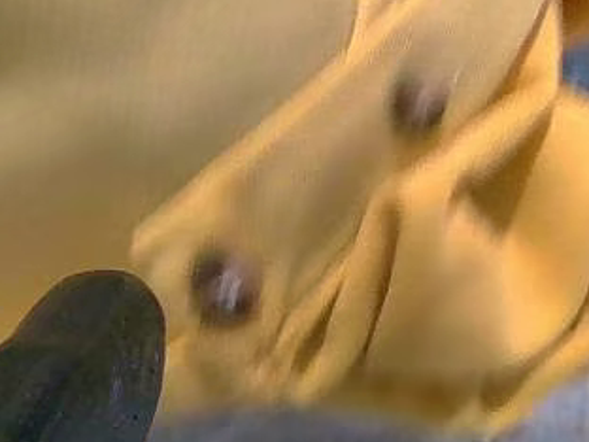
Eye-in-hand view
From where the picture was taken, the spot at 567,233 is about 14 centimetres away.
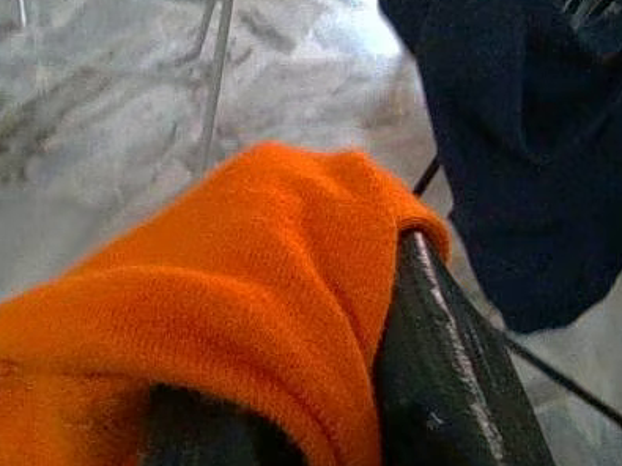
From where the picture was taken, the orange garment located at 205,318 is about 6 centimetres away.
